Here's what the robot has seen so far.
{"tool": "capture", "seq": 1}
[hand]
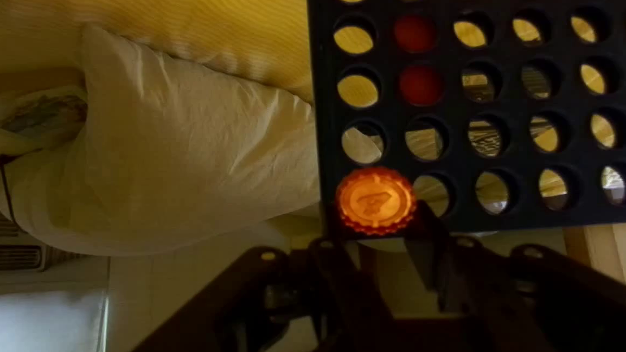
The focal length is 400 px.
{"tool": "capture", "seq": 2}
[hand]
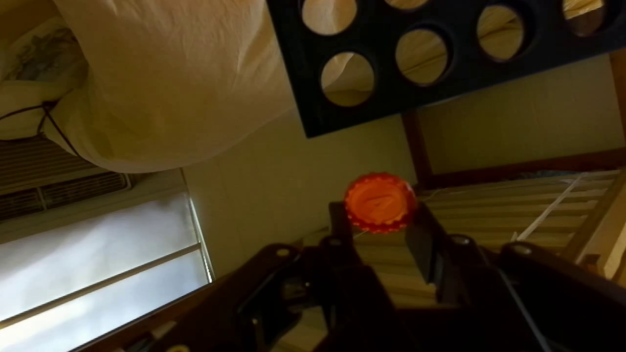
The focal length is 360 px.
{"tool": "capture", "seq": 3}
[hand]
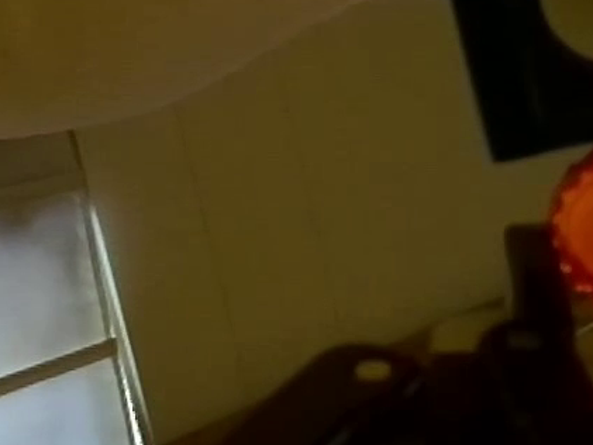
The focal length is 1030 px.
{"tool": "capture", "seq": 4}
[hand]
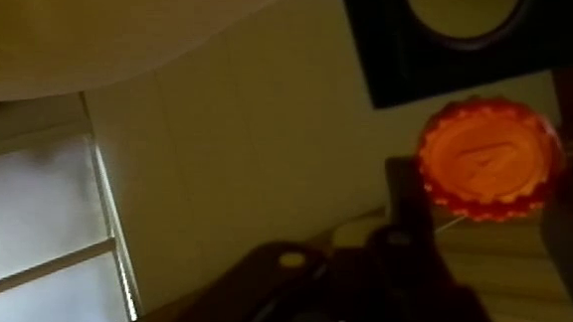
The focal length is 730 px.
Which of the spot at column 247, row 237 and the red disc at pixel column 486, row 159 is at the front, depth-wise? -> The red disc at pixel column 486, row 159.
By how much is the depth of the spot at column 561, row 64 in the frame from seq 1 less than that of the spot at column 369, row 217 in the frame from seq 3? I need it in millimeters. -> 1327 mm.
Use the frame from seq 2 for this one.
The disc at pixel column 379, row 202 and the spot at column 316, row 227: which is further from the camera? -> The spot at column 316, row 227.
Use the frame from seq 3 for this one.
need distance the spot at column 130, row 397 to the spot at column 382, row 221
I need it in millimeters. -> 445 mm.
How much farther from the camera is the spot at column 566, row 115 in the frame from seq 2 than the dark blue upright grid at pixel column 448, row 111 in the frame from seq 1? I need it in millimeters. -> 1254 mm.
